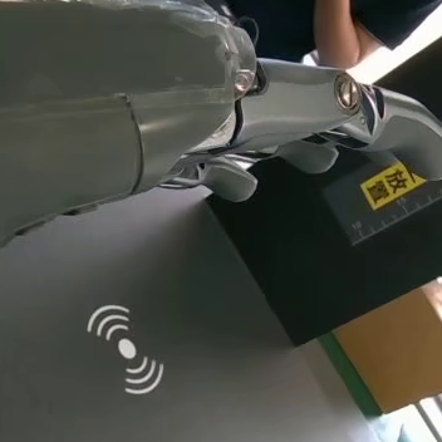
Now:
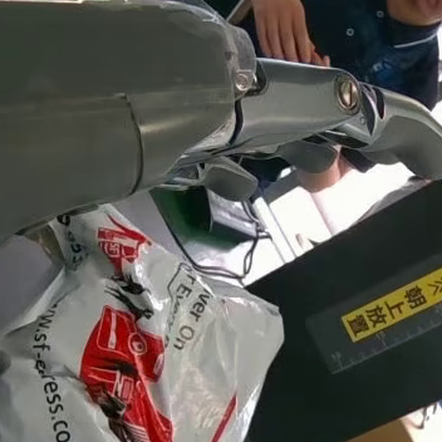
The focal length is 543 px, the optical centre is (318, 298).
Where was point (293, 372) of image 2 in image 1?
[313, 245]
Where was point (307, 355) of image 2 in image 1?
[326, 227]
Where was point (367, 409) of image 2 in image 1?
[389, 279]
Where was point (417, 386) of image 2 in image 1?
[441, 251]
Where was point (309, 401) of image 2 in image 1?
[331, 273]
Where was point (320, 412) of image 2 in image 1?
[343, 284]
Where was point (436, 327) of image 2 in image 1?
out of view
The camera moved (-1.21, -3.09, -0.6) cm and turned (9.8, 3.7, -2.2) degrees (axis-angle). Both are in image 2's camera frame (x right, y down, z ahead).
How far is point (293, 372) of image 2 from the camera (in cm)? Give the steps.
Match in image 1: (313, 245)
Lens distortion: small
Corrected for the turn = (313, 245) rotated by (-9.8, -3.7, 2.2) degrees = (278, 337)
Parallax in y = 337 - 372 = -35 px
Pixels from centre = 337 - 298 = 39 px
Depth = (focal length * move down - pixels from centre * move ahead) / parallax = (543 * (-3.09) - 39 * (-0.6)) / (-35) = (-1677.87 - (-23.4)) / (-35) = -1654.47 / (-35) = 47.3 cm
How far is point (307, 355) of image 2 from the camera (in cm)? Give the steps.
Match in image 1: (326, 227)
Lens distortion: small
Corrected for the turn = (326, 227) rotated by (-9.8, -3.7, 2.2) degrees = (292, 320)
Parallax in y = 320 - 355 = -35 px
Pixels from centre = 320 - 298 = 22 px
Depth = (focal length * move down - pixels from centre * move ahead) / parallax = (543 * (-3.09) - 22 * (-0.6)) / (-35) = (-1677.87 - (-13.2)) / (-35) = -1664.67 / (-35) = 47.6 cm
